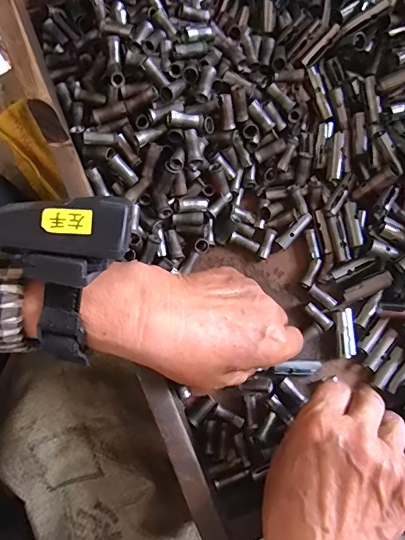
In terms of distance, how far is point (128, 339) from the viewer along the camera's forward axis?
9.08 inches

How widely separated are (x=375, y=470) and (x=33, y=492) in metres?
0.244

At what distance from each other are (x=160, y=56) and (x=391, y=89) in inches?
7.05

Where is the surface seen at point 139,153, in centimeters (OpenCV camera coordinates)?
(-4.7, -8.7, 31.1)

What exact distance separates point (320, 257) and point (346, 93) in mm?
136

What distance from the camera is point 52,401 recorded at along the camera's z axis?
1.061ft

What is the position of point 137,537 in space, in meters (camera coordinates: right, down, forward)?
(-0.049, 0.200, 0.312)

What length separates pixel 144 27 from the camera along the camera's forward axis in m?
0.320

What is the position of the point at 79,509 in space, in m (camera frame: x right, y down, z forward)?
(-0.094, 0.183, 0.318)

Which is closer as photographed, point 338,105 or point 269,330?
point 269,330

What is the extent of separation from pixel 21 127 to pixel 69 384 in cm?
22.2

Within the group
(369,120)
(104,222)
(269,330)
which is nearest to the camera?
(104,222)

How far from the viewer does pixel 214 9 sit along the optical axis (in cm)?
35.6

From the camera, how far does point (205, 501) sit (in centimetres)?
26.6

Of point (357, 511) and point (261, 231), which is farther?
point (261, 231)

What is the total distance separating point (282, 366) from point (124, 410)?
0.131 meters

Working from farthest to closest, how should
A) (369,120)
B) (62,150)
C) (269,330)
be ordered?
(369,120), (62,150), (269,330)

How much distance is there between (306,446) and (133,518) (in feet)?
0.519

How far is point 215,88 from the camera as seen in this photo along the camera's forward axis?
0.313 m

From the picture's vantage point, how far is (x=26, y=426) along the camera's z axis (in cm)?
32.1

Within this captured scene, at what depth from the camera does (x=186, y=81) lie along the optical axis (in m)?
0.306

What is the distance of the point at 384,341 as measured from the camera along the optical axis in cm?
33.3

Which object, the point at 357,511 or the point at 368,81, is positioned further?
the point at 368,81
